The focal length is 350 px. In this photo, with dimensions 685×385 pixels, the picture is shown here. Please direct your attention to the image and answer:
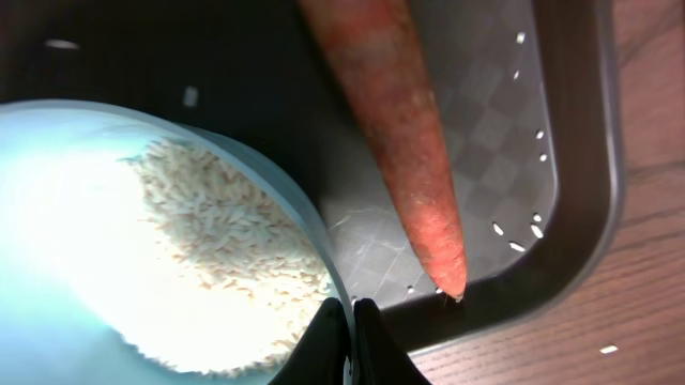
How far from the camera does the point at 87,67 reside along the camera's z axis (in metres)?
0.111

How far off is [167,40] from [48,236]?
0.076 m

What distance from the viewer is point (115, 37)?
10.9 cm

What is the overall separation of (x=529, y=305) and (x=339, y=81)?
0.108m

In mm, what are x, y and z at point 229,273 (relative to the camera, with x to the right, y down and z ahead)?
(-40, 28, 120)

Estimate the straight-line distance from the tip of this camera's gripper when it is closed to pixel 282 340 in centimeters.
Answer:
4.3

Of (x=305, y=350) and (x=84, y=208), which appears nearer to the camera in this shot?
(x=305, y=350)

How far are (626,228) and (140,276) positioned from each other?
0.621 ft

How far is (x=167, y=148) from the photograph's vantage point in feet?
0.363

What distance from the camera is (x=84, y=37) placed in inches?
4.26

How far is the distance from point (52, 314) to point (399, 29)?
143 mm

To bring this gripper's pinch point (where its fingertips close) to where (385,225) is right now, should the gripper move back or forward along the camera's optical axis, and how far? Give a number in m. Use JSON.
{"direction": "forward", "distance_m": 0.036}

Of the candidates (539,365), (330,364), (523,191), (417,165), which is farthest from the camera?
(539,365)

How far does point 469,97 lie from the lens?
0.389ft

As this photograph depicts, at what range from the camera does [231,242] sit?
0.386 ft

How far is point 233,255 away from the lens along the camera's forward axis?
11.9 cm

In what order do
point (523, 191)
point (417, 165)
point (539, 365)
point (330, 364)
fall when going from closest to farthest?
1. point (330, 364)
2. point (417, 165)
3. point (523, 191)
4. point (539, 365)

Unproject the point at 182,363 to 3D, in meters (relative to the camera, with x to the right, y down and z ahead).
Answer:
(-0.062, 0.064, 0.130)

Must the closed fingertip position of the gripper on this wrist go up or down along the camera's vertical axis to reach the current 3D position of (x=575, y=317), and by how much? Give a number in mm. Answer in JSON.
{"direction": "down", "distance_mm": 21}

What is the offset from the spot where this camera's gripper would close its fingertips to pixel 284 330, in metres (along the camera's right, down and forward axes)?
(-0.021, 0.016, 0.030)

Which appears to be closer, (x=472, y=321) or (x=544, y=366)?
(x=472, y=321)

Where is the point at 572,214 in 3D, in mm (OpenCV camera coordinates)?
(84, 8, 128)

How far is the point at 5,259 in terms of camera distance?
0.353 ft

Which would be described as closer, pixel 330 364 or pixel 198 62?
pixel 330 364

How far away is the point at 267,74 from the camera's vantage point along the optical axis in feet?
0.372

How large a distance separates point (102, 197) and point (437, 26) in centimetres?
12.3

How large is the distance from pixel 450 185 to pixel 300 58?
2.49 inches
